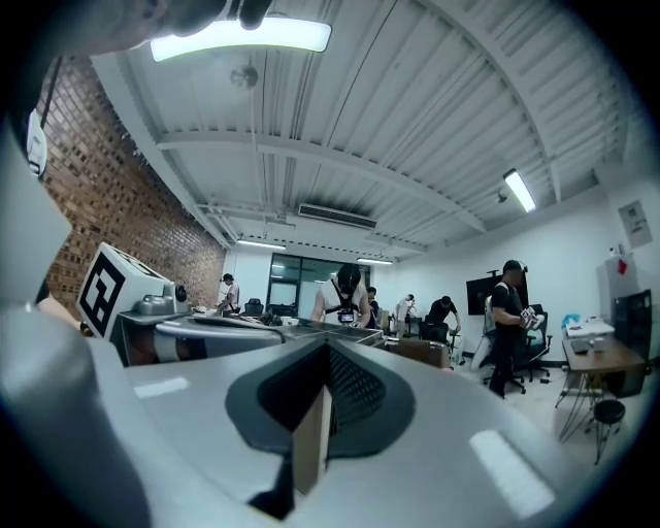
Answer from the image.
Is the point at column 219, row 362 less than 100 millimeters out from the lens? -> yep
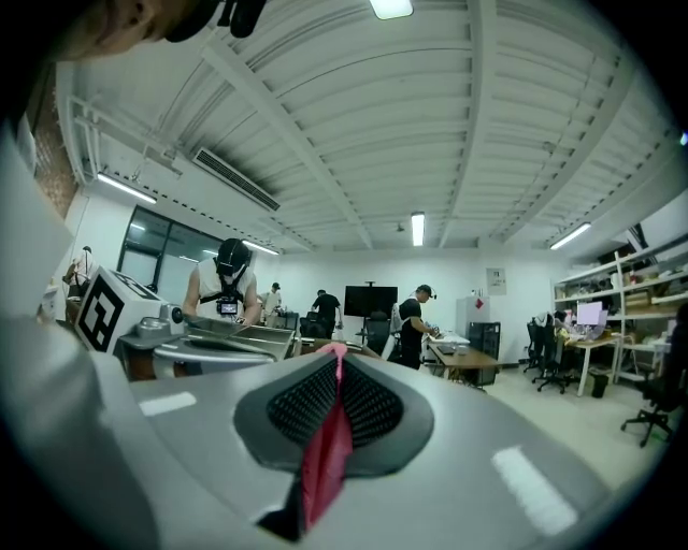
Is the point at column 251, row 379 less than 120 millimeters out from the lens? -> yep
